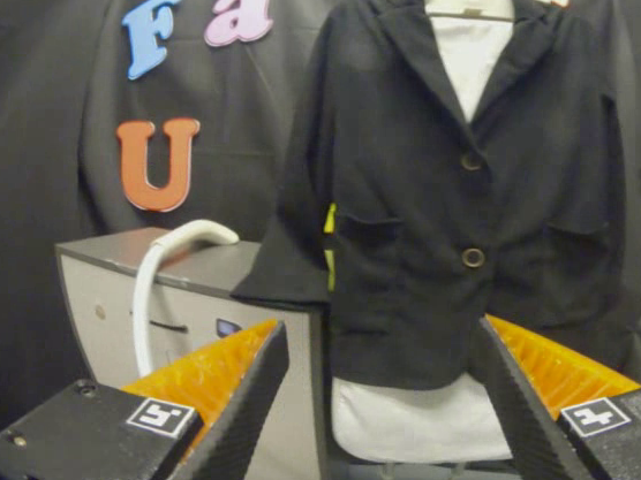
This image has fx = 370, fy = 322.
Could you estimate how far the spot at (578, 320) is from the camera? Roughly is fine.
374 mm
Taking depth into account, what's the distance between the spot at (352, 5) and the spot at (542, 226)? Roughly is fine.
427 mm
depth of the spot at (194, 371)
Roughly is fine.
107 mm
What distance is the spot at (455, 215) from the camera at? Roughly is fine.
386 mm
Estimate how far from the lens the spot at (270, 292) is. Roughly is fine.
444 mm
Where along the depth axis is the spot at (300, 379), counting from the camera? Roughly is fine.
469 mm
